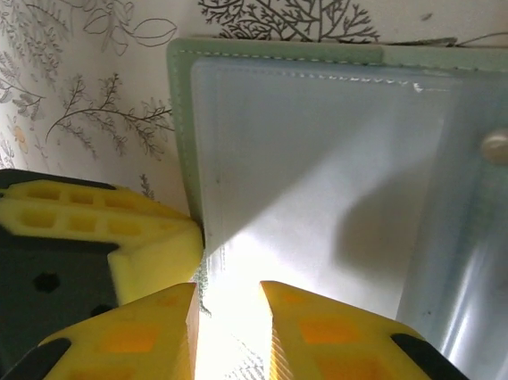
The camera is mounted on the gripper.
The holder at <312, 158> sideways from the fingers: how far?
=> 2.1 centimetres to the right
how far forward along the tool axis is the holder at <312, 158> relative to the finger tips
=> 1.0 centimetres
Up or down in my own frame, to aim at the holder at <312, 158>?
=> Up
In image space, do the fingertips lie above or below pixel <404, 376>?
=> Above
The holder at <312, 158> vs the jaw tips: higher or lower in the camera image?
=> Higher
